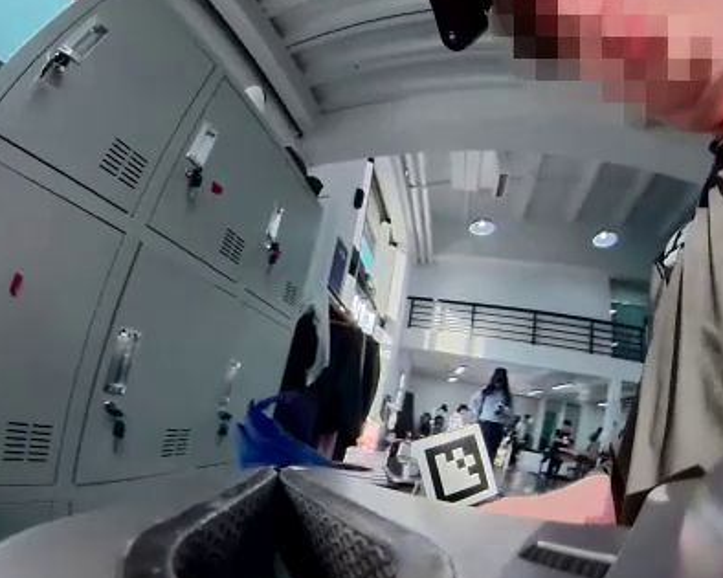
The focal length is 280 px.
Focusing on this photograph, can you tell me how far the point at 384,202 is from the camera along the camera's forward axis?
4.942 metres

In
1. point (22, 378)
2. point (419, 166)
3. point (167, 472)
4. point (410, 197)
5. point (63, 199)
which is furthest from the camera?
point (410, 197)

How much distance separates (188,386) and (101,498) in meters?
0.269

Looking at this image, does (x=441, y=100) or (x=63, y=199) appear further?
(x=441, y=100)

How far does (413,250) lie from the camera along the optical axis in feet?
19.536

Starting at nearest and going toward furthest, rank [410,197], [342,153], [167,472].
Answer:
[167,472] → [342,153] → [410,197]

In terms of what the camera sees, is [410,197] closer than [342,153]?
No

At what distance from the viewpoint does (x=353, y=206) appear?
266.3 cm

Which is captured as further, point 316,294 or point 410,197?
point 410,197

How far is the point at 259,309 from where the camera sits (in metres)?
0.680

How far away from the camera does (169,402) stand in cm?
40.2

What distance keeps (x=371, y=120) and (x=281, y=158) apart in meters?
1.114

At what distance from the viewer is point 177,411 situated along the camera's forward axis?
0.418 meters

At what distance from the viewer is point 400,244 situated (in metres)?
5.731

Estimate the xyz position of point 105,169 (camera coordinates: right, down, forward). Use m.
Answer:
(-0.357, -0.200, 0.289)

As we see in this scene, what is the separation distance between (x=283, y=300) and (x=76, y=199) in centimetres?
58.9

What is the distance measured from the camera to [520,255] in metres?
5.606

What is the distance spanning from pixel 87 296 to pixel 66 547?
0.400m

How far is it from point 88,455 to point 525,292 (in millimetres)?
6570

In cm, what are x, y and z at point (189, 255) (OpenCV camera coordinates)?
(-31.4, -7.3, 45.6)

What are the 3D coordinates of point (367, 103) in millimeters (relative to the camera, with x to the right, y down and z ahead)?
(95, -1159, 1670)

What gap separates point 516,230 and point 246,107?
6219 millimetres

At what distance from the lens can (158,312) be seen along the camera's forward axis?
0.389 meters
